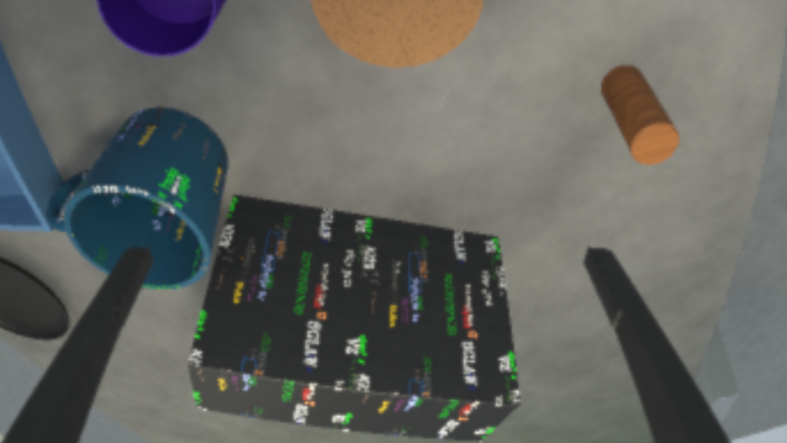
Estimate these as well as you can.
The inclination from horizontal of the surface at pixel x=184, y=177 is 86 degrees.
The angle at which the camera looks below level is 43 degrees.
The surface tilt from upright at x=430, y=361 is 0 degrees.
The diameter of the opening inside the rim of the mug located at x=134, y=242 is 8.7 centimeters.
